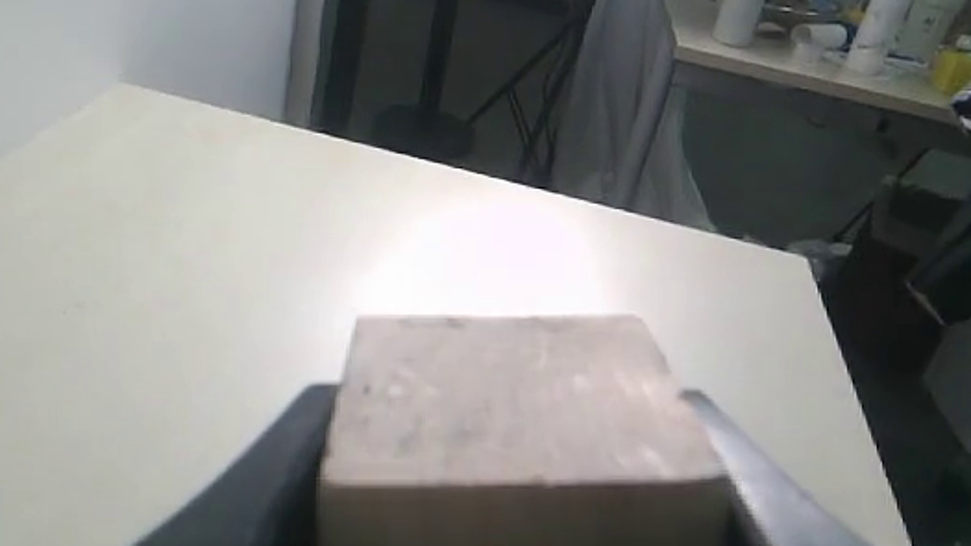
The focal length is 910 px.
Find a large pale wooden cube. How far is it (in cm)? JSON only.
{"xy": [526, 491], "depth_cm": 8.6}
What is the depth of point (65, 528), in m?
0.446
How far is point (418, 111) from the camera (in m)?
2.560
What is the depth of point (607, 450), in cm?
9.0
